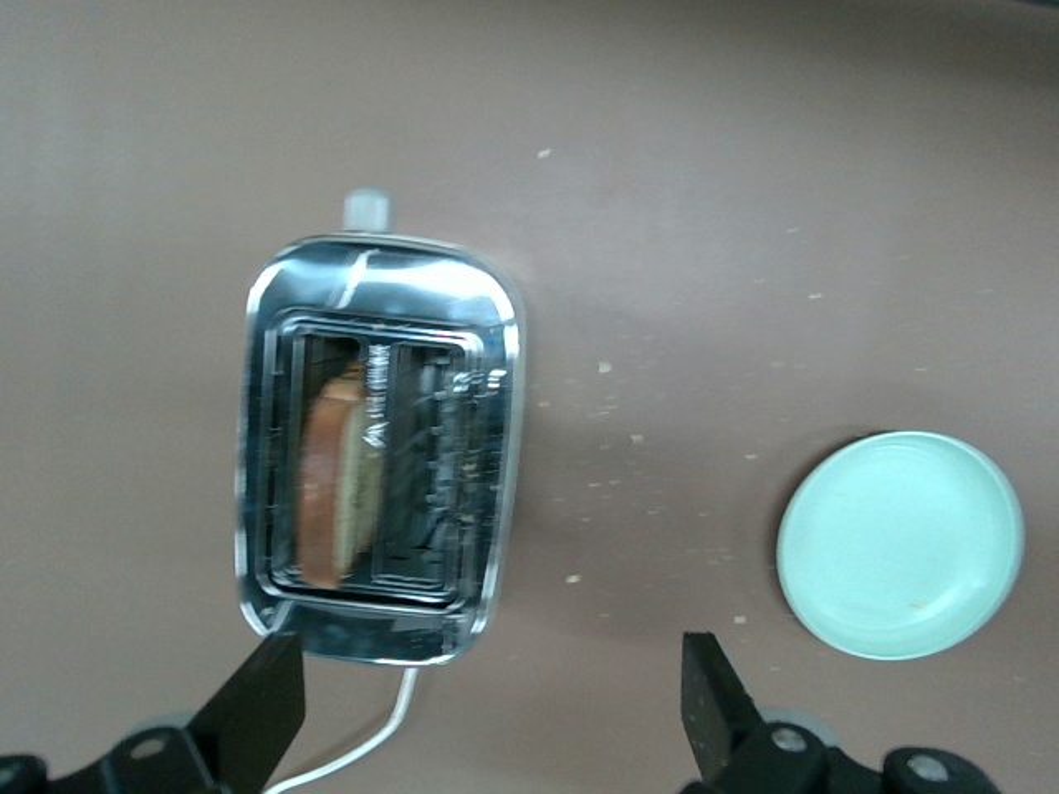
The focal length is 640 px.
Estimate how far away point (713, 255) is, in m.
0.519
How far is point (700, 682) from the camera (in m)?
0.131
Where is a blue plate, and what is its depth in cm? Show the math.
Position in the image: (899, 554)
Opposite edges: (778, 545), (1021, 545)
Size in pixels = 1021 − 778 = 243 px
Real size ≈ 20.5 cm
Distance = focal length × real size ÷ size in pixels = 640 × 20.5 ÷ 243 = 54.0 cm
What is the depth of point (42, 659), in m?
0.569
